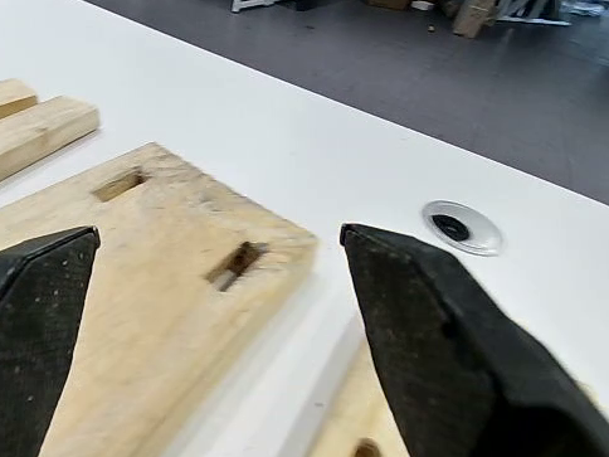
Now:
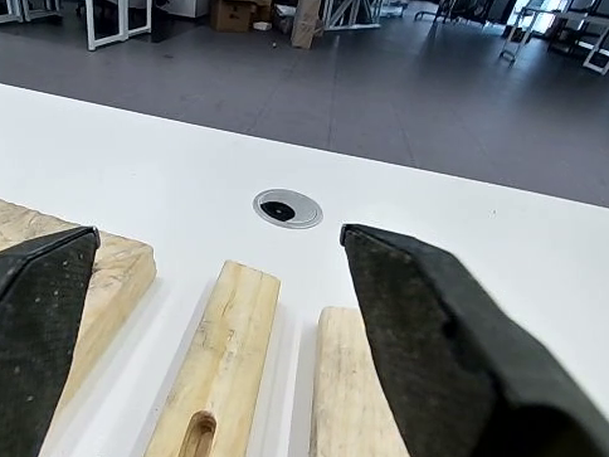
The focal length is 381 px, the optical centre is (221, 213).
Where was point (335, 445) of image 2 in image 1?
out of view
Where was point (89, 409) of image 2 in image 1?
[243, 388]
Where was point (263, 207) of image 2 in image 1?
[434, 219]
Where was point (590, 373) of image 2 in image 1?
out of view
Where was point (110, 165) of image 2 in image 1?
[269, 140]
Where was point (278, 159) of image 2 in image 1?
[451, 168]
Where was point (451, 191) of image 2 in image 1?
out of view
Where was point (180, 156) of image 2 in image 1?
[340, 144]
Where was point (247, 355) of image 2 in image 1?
hidden
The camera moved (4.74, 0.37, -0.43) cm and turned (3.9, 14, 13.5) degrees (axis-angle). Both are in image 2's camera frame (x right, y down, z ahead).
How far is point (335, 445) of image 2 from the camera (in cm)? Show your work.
In image 1: out of view, so can't triangulate
Estimated depth ≈ 15.3 cm
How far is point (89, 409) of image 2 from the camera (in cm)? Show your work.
In image 1: (243, 388)
Lens distortion: small
Corrected for the turn = (243, 388) rotated by (-3.9, -14, -13.5) degrees = (194, 421)
Disparity in x = 194 − 89 = 105 px
Pixels from centre = 194 − 221 = -27 px
Depth = (focal length × move right − pixels from centre × move ahead) ÷ disparity = (381 × 4.74 − (-27) × (-0.43)) ÷ 105 = (1805.94 − 11.61) ÷ 105 = 1794.33 ÷ 105 = 17.1 cm
